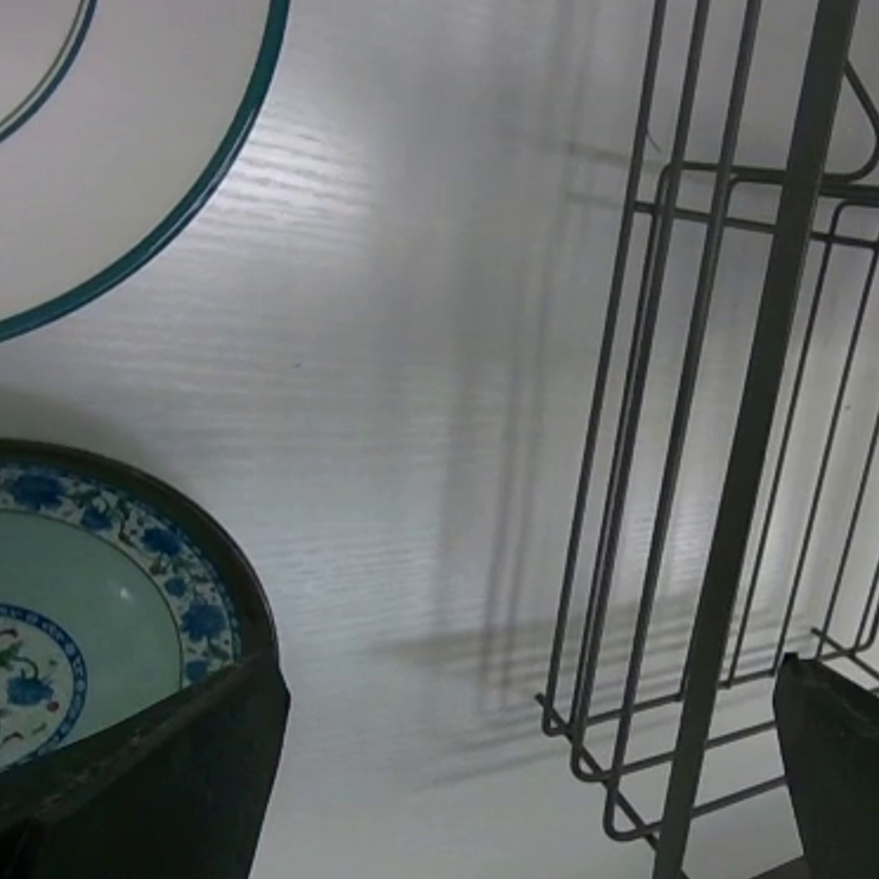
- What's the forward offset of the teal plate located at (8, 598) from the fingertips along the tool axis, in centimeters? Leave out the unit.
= 6.4
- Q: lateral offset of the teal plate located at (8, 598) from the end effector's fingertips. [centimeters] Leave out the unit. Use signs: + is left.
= 13.7
